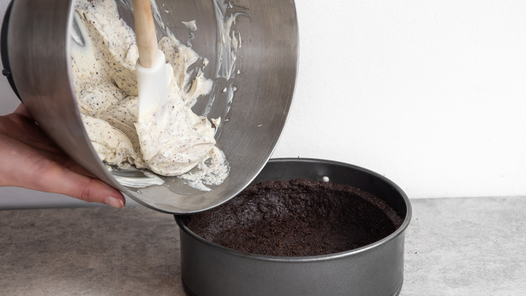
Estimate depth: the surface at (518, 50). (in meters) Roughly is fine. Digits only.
0.73

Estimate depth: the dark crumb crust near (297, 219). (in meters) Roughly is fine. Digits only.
0.70

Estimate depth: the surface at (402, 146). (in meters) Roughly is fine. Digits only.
0.77

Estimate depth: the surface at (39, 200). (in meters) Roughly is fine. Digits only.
0.76

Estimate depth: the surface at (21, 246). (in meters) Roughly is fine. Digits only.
0.68

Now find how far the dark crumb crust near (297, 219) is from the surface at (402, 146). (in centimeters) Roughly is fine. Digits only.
15

